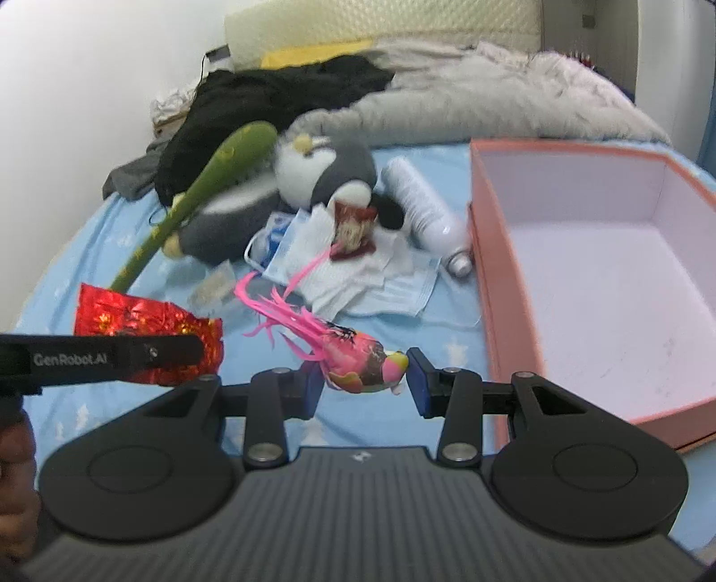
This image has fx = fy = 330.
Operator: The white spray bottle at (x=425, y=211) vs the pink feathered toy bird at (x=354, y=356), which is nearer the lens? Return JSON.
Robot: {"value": "pink feathered toy bird"}
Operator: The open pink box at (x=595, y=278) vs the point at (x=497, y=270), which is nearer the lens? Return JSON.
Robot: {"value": "point at (x=497, y=270)"}
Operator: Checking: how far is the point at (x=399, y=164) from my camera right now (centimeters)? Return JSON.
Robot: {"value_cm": 46.4}
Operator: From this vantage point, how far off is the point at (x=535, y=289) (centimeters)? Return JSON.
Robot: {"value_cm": 32.3}
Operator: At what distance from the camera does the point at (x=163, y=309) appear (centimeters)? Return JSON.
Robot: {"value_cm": 18.0}
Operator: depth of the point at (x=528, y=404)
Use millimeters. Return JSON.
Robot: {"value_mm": 72}
